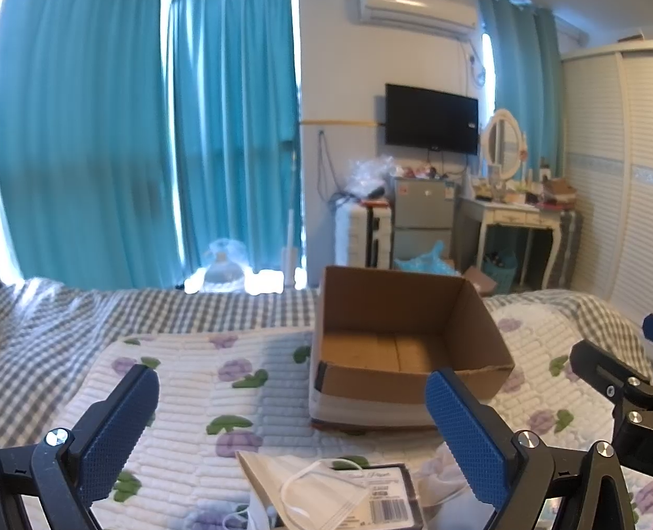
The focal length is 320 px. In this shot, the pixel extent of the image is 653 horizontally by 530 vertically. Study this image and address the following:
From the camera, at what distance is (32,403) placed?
230 millimetres

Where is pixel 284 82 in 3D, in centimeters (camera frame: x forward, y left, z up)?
(192.2, 24.8, 123.8)

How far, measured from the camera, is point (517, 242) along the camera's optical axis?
218.4 centimetres

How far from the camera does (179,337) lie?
44.9 centimetres

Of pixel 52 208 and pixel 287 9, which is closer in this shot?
pixel 52 208

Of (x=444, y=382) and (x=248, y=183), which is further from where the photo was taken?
(x=248, y=183)

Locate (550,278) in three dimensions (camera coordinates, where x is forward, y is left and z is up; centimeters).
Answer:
(197.4, -166.8, -7.7)

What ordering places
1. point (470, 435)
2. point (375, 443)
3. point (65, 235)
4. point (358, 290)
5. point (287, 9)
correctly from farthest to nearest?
point (287, 9) → point (65, 235) → point (358, 290) → point (375, 443) → point (470, 435)

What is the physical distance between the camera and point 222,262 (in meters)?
1.583

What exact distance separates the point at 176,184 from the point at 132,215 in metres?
0.576

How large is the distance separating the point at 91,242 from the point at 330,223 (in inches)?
58.62

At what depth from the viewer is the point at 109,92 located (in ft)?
3.706

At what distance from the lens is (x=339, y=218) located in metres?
1.962

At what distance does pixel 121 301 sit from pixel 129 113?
138.6cm

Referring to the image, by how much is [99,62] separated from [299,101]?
126.5cm

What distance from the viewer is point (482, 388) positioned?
29.2 cm

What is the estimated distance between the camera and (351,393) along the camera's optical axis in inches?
11.20

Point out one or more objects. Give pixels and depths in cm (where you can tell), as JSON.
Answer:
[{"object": "white face mask", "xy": [319, 502]}, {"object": "dark-edged pack", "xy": [387, 496], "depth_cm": 20.4}]
